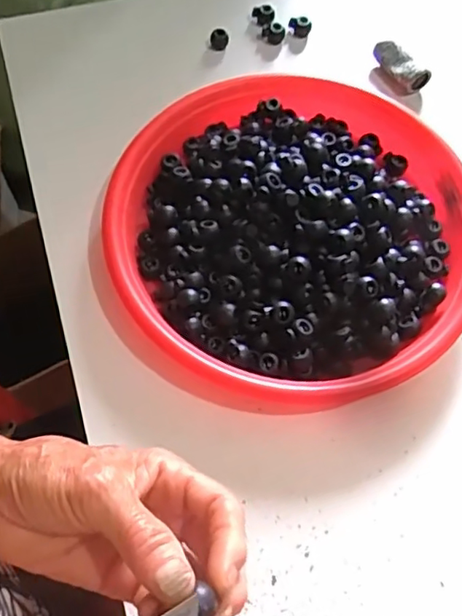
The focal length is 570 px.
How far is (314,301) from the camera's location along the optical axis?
14.58 inches

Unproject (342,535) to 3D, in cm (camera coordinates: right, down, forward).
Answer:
(6.7, 13.6, 33.5)

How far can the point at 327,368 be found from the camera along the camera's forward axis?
0.366m

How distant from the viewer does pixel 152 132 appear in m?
0.426

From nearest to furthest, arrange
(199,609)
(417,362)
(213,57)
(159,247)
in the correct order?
(199,609), (417,362), (159,247), (213,57)

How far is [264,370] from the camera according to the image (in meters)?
0.354

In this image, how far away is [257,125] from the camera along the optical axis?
44.6cm

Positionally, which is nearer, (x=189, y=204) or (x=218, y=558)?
(x=218, y=558)

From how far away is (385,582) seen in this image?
12.79 inches

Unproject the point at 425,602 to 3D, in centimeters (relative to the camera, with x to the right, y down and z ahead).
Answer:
(11.3, 17.0, 32.2)

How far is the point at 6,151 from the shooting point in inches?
34.92

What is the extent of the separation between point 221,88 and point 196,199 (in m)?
0.101

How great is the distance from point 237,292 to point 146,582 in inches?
7.91

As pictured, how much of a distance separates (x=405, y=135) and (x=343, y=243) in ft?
0.400

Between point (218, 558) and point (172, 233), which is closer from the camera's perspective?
point (218, 558)

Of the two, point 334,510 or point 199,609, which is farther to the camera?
point 334,510

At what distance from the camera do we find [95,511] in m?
0.225

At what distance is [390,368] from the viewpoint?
35.4 cm

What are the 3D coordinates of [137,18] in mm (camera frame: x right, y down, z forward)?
(-82, -252, 516)

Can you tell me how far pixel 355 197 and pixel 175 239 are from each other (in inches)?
4.95

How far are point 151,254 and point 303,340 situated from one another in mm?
121

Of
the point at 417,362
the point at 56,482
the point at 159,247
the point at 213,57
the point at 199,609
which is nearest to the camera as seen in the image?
the point at 199,609

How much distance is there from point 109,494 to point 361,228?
24.6 centimetres
